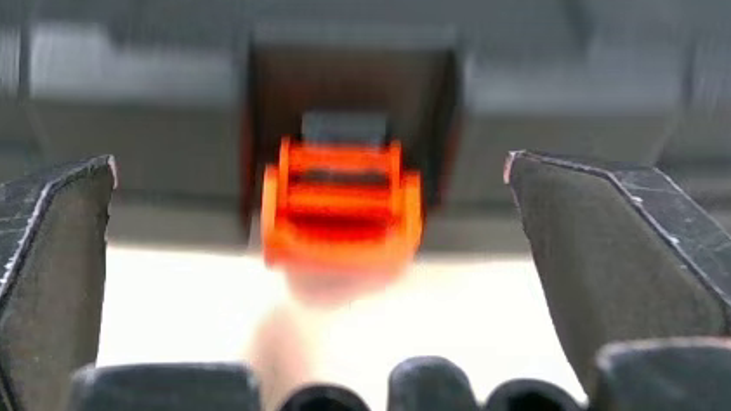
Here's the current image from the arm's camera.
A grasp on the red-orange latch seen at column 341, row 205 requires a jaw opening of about 3 centimeters.
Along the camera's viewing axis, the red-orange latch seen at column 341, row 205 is 14 centimeters out.
